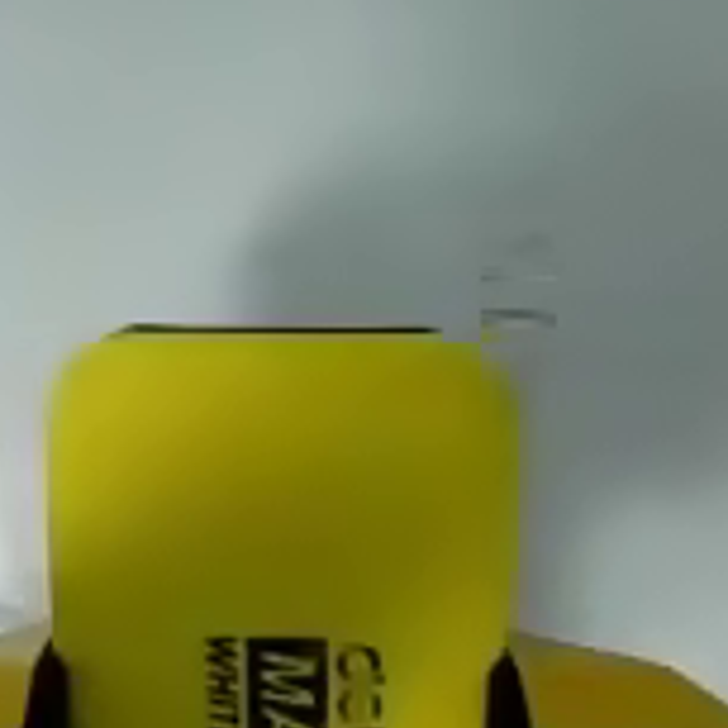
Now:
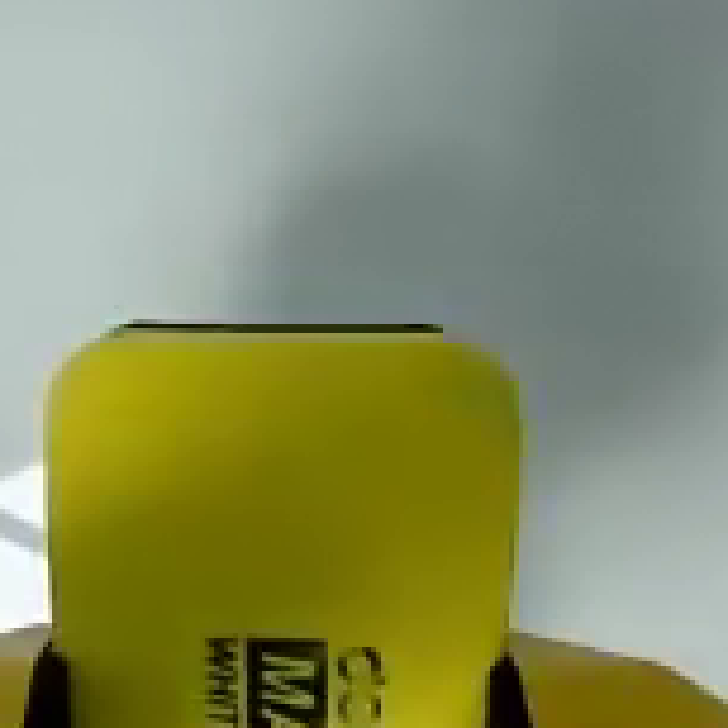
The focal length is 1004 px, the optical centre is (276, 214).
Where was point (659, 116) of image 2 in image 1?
out of view
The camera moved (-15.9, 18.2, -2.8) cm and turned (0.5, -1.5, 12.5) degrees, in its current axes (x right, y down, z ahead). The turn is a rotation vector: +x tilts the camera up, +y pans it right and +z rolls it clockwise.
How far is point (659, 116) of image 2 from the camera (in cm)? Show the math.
Same point in image 1: out of view, so can't triangulate
Estimated depth ~ 18.9 cm
